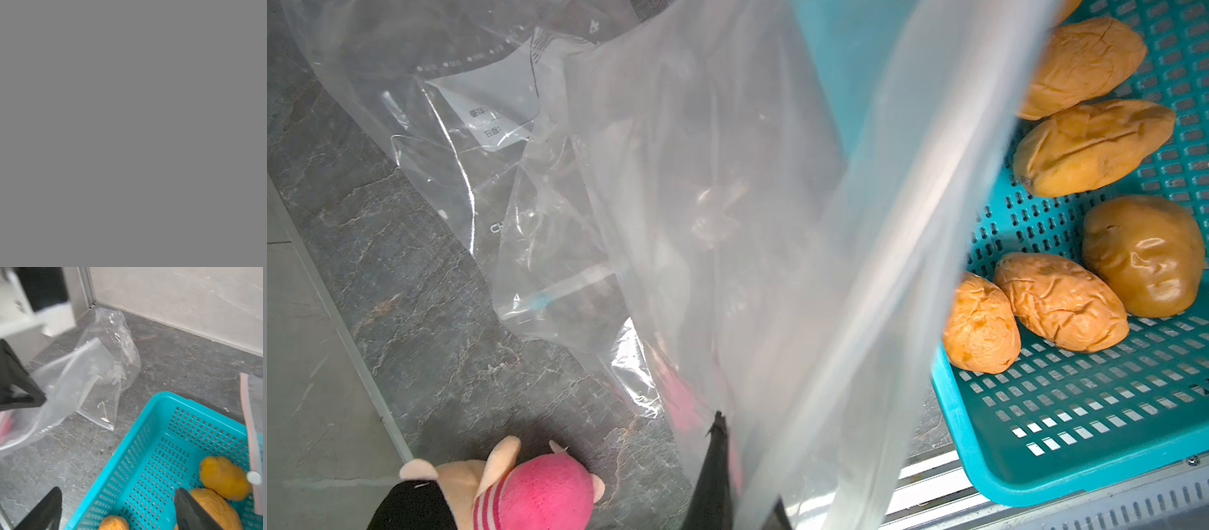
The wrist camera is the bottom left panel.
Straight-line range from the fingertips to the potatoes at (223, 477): 26 centimetres.
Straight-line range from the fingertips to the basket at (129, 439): 18 centimetres.
